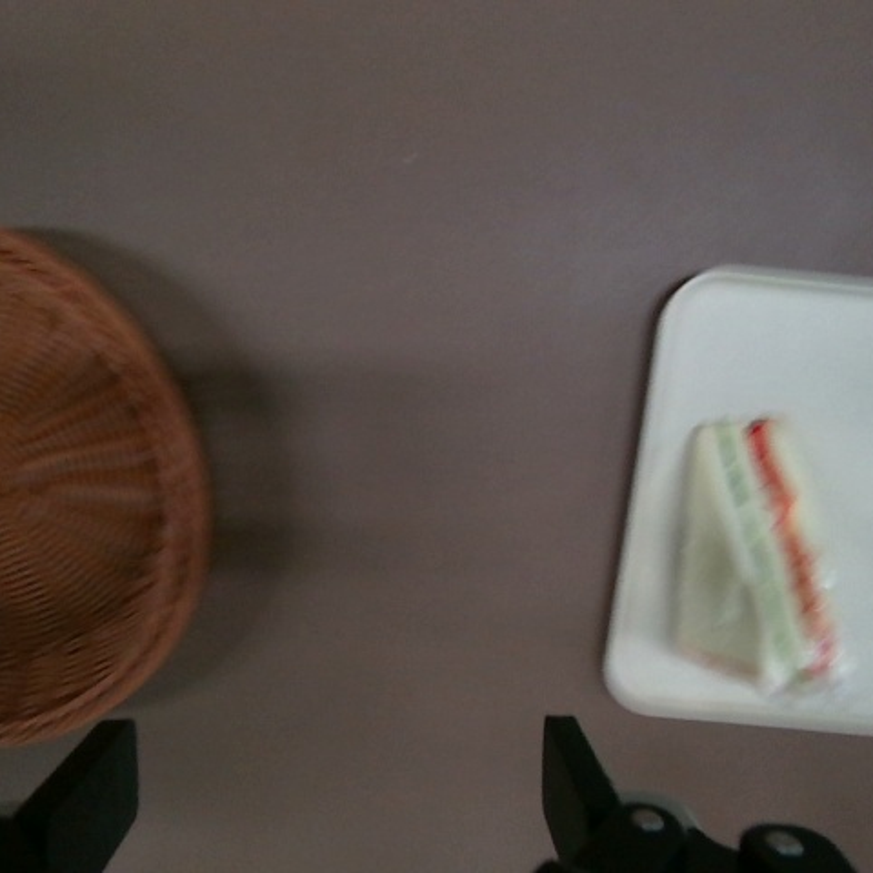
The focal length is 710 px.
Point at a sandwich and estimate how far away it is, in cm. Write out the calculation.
Position in the image: (757, 553)
Endpoints: (713, 422), (767, 695)
Apparent span = √((767 - 713)² + (695 - 422)²) = 278 px
Actual span ≈ 16.1 cm
Depth = focal length × actual span / apparent span = 710 × 16.1 / 278 = 41.1 cm
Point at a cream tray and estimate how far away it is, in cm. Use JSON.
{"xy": [872, 364], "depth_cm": 39.1}
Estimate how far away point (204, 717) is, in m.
0.445
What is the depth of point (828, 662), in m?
0.407
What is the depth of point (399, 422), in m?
0.405
